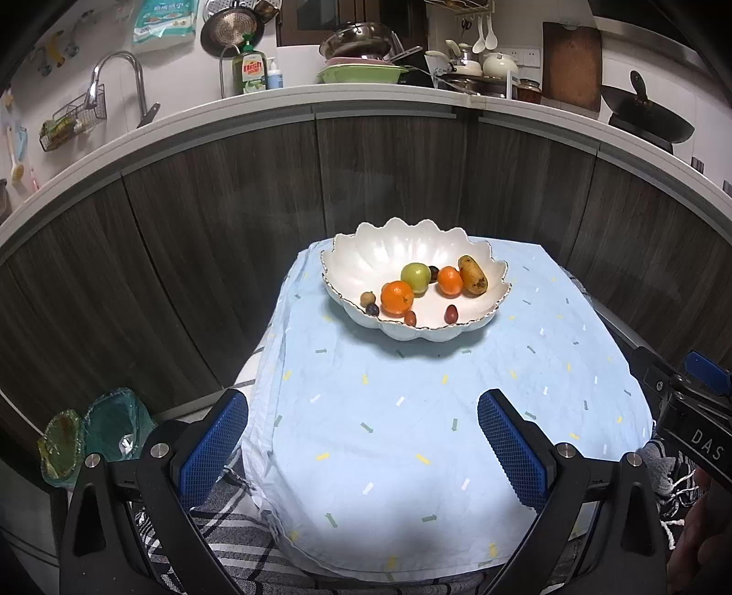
**depth from camera for the green fruit at (415, 276)
Report lengths in m. Answer in JSON.**
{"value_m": 0.413}

**depth from camera for the white scalloped bowl at (366, 261)
Report lengths in m. Answer in JSON.**
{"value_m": 0.486}

**how far apart the spotted yellow fruit at (472, 275) and the spot at (293, 532)
Report lengths in m. Answer in JSON.**
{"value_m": 0.396}

**Range to the light blue cloth at (412, 403)? Report lengths in m. Answer in JSON.**
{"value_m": 0.304}

**How far would I have to move to get from the green fruit at (415, 276) to the light blue cloth at (412, 403) in a straight line? Report lengths in m. Answer in JSON.**
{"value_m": 0.192}

**Give the depth of the spot at (345, 492) relative to the camera. Report lengths in m. Answer in JSON.**
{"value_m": 0.228}

**Determine whether the spotted yellow fruit at (472, 275) or the checked cloth at (229, 527) is closer to the camera. Answer in JSON.**
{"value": "checked cloth"}

**Depth reading at the spot at (545, 454)? Report lengths in m. Answer in JSON.**
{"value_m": 0.063}

